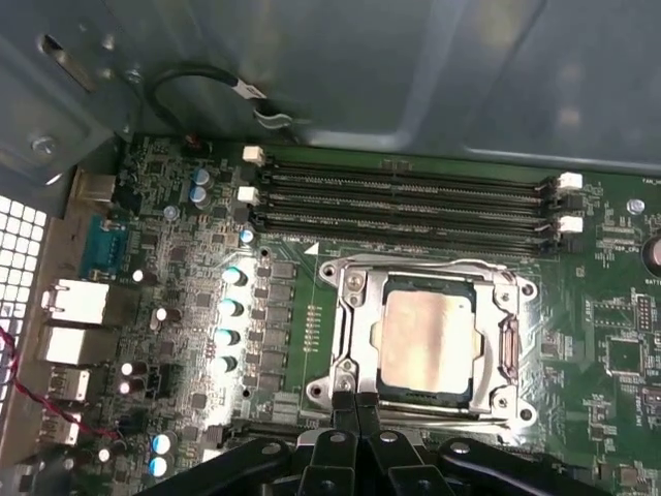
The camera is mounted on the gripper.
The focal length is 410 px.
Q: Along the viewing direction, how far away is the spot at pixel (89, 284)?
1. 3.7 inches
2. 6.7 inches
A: 2
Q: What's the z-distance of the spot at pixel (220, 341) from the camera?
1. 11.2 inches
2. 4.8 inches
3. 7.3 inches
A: 3
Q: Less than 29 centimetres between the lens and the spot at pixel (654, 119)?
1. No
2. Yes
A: 2
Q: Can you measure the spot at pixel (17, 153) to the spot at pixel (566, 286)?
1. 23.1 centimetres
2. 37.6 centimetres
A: 1
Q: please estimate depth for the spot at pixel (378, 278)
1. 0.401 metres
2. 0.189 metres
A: 2
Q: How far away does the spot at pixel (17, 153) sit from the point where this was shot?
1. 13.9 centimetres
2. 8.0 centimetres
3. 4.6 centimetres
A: 1
